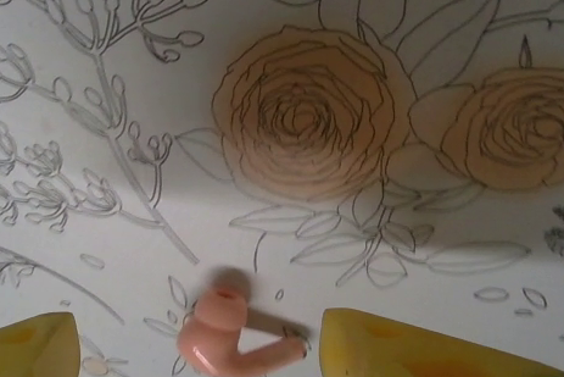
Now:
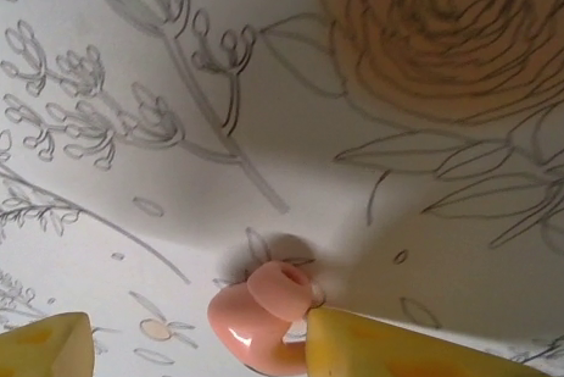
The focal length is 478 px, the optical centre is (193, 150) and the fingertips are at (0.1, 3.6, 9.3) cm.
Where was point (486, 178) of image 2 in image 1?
[328, 237]
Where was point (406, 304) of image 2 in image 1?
[286, 331]
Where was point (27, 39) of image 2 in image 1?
[2, 134]
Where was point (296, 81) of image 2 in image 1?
[200, 170]
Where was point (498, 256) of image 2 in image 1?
[342, 292]
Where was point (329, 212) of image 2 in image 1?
[227, 263]
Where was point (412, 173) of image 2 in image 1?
[281, 234]
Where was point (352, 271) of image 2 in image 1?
[247, 307]
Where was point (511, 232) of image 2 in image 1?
[347, 274]
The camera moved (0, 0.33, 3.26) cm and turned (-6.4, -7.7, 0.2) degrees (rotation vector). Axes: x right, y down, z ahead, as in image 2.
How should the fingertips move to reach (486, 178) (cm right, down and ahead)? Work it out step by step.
Same point in image 1: (328, 237)
Lens distortion: small
Without the rotation = (328, 237) rotated by (6.4, 7.7, -0.2) degrees = (398, 185)
Disparity in x = 398 − 486 = -88 px
Pixels from centre = 398 − 193 = 205 px
Depth = (focal length × move right − pixels from centre × move ahead) / disparity = (478 × 0 − 205 × 3.26) / (-88) = (0 − 668.3) / (-88) = -668.3 / (-88) = 7.6 cm
Right of the camera = (x − centre x) × depth / focal length = (486 − 193) × 7.6 / 478 = 4.7 cm
Down from the camera = (y − centre y) × depth / focal length = (178 − 150) × 7.6 / 478 = 0.4 cm
From the fingertips = (right, down, depth) − fingertips = (4.7, 0.4, 7.6) − (0.1, 3.6, 9.3) = (4.6, -3.2, -1.7) cm
Between the fingers? no
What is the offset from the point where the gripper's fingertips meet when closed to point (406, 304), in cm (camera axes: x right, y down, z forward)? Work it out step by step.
Same point in image 1: (286, 331)
Lens distortion: small
Without the rotation = (286, 331) rotated by (6.4, 7.7, -0.2) degrees = (351, 277)
Disparity in x = 351 − 406 = -55 px
Pixels from centre = 351 − 193 = 158 px
Depth = (focal length × move right − pixels from centre × move ahead) / disparity = (478 × 0 − 158 × 3.26) / (-55) = (0 − 515.08) / (-55) = -515.08 / (-55) = 9.4 cm
Right of the camera = (x − centre x) × depth / focal length = (406 − 193) × 9.4 / 478 = 4.2 cm
Down from the camera = (y − centre y) × depth / focal length = (304 − 150) × 9.4 / 478 = 3.0 cm
From the fingertips = (right, down, depth) − fingertips = (4.2, 3.0, 9.4) − (0.1, 3.6, 9.3) = (4.1, -0.6, 0.1) cm
Between the fingers? maybe
